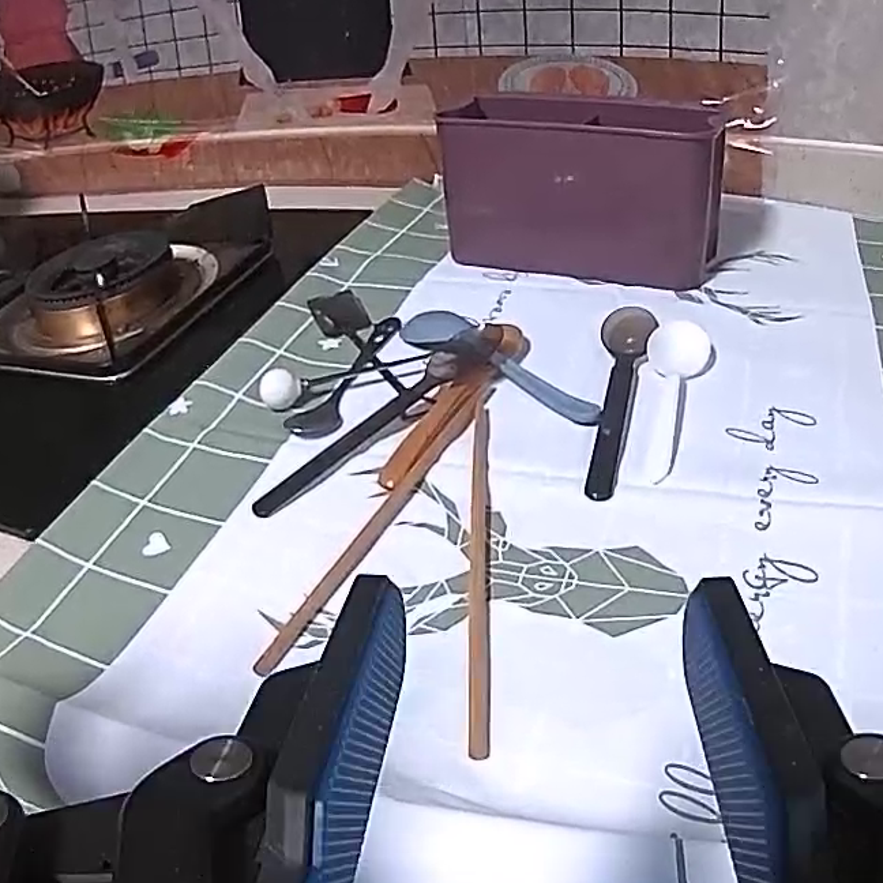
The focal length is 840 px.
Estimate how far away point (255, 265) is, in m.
0.59
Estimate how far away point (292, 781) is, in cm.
7.4
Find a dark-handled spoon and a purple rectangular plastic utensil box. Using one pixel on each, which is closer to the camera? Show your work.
Dark-handled spoon: at (626, 334), depth ≈ 47.2 cm
Purple rectangular plastic utensil box: at (564, 186), depth ≈ 52.3 cm
Comparison: 47.2 < 52.3
Closer: dark-handled spoon
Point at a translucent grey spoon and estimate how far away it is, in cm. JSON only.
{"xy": [428, 327], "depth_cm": 48.2}
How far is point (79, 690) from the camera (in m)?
0.27
